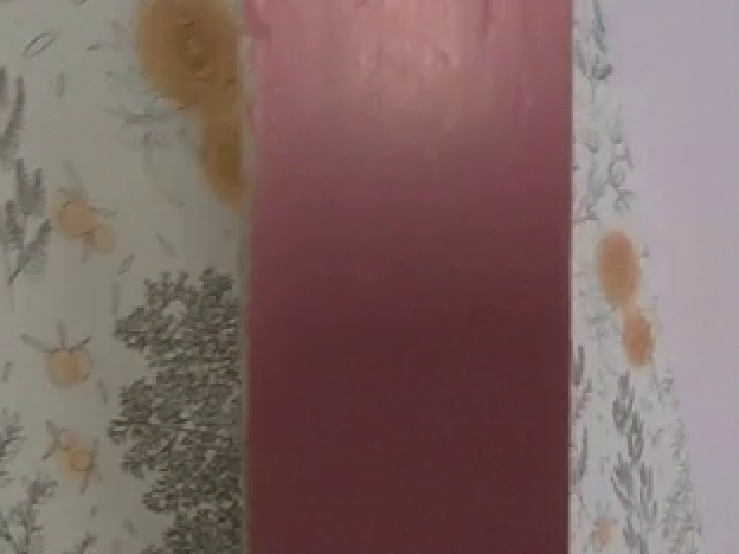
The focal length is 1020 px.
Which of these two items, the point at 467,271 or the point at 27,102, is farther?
the point at 27,102

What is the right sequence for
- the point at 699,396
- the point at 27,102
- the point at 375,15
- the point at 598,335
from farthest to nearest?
the point at 699,396 > the point at 598,335 > the point at 27,102 > the point at 375,15

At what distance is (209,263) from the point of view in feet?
1.179

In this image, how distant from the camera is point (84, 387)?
0.322 metres

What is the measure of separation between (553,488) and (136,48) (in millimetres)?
303

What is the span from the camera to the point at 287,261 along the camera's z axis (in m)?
0.075

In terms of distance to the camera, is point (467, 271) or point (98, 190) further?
point (98, 190)

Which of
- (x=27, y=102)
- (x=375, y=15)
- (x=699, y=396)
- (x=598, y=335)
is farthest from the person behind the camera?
(x=699, y=396)

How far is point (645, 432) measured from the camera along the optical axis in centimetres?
53.7

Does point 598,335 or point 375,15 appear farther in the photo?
point 598,335

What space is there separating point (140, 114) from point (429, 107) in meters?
0.287

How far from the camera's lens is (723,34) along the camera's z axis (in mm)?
500

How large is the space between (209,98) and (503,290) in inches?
12.03

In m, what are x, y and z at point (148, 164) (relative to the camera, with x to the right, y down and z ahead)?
(-0.075, -0.038, 0.347)

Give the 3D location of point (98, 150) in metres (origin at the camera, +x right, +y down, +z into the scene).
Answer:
(-0.088, -0.041, 0.334)

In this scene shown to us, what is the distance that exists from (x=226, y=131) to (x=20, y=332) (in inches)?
4.19

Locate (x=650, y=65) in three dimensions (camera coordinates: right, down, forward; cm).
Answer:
(14.6, -10.9, 53.3)

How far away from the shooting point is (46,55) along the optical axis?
0.326 metres

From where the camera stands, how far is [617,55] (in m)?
0.545

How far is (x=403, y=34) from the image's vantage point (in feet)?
0.246

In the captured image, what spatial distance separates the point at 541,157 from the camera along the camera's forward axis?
7.6 centimetres

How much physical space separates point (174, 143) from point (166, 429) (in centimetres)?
9.8
